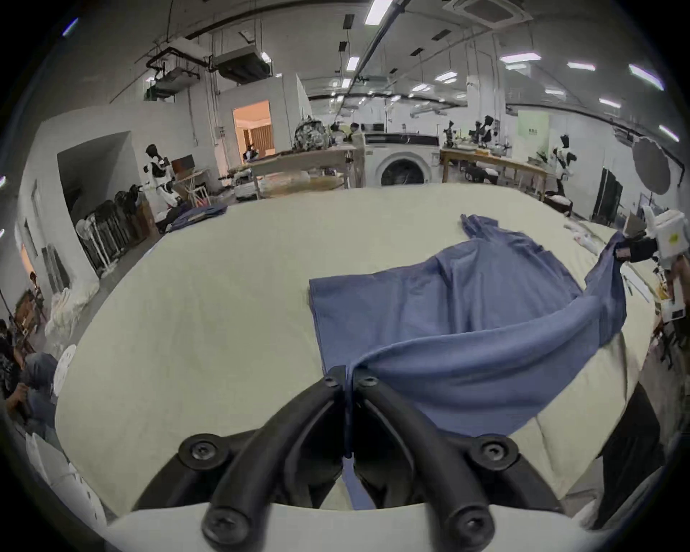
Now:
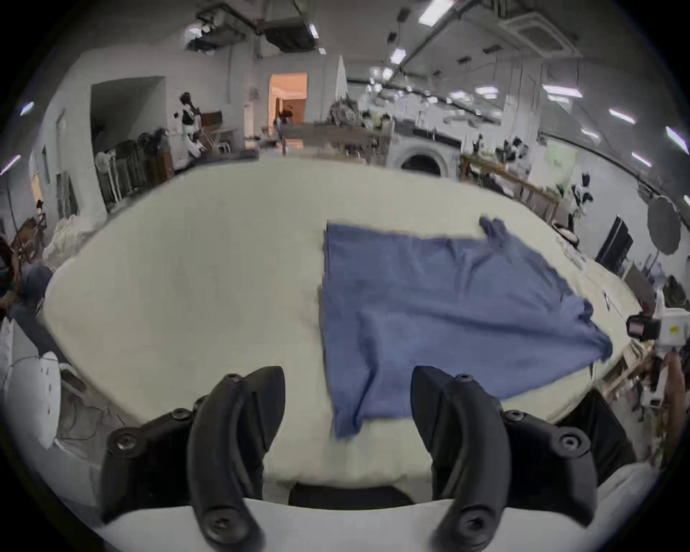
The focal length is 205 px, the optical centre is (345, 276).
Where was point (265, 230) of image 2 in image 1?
[235, 342]
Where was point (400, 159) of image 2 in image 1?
[378, 170]
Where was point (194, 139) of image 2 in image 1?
[169, 189]
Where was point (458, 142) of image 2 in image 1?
[435, 139]
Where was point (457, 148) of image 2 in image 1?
[436, 145]
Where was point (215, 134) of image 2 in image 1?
[189, 180]
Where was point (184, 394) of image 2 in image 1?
out of view
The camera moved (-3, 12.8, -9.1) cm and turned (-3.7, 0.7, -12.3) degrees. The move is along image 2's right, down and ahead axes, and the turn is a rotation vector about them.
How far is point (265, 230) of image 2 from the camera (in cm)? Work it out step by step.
Match in image 1: (235, 342)
Lens distortion: too large to triangulate
Estimated depth: about 35.8 cm
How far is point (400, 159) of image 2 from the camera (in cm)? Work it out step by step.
Match in image 1: (378, 170)
Lens distortion: too large to triangulate
Estimated depth: about 137.7 cm
